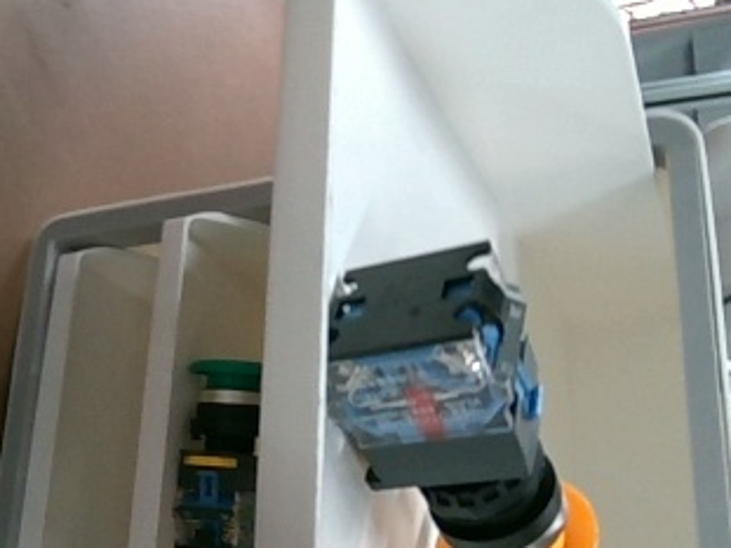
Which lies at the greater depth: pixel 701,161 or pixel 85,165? pixel 85,165
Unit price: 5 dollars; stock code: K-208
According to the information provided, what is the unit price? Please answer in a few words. 5 dollars
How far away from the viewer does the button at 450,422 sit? ~181 mm
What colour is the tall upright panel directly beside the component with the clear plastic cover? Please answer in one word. White
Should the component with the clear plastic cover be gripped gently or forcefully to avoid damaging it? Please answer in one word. Gently
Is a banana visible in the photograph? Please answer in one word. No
